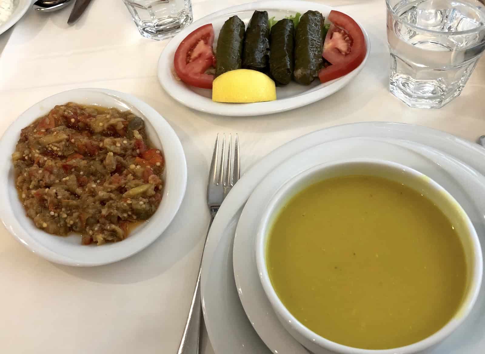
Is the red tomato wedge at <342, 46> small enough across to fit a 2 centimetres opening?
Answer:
No
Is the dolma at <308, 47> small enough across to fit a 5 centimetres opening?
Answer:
Yes
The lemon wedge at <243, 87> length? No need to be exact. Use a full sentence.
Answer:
The length of the lemon wedge at <243, 87> is about 5 centimetres.
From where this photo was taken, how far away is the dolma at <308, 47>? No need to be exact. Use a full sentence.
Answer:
In camera coordinates, the dolma at <308, 47> has a depth of 47 centimetres.
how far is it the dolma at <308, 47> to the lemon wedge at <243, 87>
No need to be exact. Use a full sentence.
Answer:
distance from the dolma at <308, 47> to the lemon wedge at <243, 87> is roughly 7 centimetres
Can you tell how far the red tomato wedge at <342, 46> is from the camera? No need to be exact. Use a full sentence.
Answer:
Relative to the camera, the red tomato wedge at <342, 46> sits at a depth of 48 centimetres.
